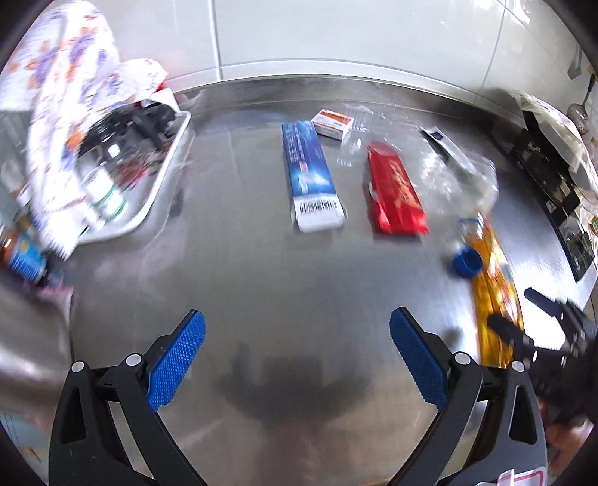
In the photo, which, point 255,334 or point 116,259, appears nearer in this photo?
point 255,334

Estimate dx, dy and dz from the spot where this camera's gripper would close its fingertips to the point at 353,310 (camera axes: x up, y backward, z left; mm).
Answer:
(-14, -34, -42)

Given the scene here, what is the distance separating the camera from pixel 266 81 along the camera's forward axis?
1.026ft

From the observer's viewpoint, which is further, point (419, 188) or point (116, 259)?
point (419, 188)

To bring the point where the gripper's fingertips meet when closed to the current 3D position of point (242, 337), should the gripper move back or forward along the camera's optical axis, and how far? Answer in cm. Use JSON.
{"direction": "forward", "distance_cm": 2.2}

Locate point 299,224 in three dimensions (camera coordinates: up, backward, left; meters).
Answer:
(0.017, -0.182, -0.002)

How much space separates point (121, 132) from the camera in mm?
181

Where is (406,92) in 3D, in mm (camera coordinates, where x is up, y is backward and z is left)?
(304, -341, -215)

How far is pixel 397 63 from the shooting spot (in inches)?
11.58

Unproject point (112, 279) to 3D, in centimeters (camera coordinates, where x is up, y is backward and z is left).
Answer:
(-3.2, -16.8, 17.9)

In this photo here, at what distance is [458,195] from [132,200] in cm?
39.8

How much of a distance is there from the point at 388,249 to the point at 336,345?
0.096 meters

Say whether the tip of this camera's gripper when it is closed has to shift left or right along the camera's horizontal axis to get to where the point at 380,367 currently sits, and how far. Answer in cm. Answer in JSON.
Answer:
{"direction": "right", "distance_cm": 6.0}

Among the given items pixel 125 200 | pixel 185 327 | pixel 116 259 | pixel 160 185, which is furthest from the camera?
pixel 160 185

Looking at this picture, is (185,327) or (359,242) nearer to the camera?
(185,327)

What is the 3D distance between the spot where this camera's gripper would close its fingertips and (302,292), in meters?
0.041

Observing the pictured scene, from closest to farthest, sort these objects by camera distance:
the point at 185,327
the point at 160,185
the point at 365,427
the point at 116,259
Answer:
the point at 185,327 → the point at 365,427 → the point at 116,259 → the point at 160,185

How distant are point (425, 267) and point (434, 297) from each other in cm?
2.9

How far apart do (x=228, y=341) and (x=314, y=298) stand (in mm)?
71

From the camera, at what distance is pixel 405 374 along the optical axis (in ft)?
0.449

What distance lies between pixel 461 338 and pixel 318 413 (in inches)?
5.20

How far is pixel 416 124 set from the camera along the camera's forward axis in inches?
13.02

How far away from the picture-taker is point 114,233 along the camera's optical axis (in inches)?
7.15

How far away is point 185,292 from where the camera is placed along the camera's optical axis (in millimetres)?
168

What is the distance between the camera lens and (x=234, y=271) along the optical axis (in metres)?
0.179

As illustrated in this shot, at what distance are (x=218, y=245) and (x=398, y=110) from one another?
1.332ft

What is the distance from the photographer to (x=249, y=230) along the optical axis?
0.200m
